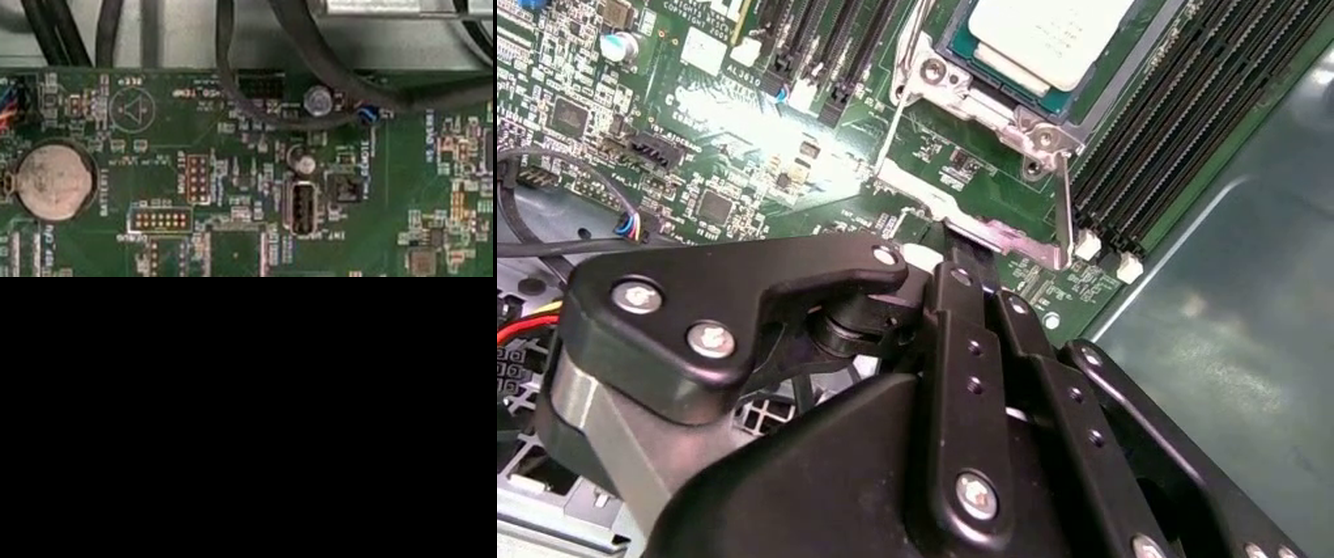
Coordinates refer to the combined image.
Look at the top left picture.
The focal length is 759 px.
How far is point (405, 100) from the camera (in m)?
0.190
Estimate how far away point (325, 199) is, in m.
0.206
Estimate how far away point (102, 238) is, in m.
0.205
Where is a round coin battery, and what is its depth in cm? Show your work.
Pixel: (52, 176)
Edges: (26, 209), (85, 150)
Size in pixels = √((85 - 26)² + (209 - 150)²) = 83 px
Actual size ≈ 2.2 cm
Depth = focal length × actual size / size in pixels = 759 × 2.2 / 83 = 20.1 cm
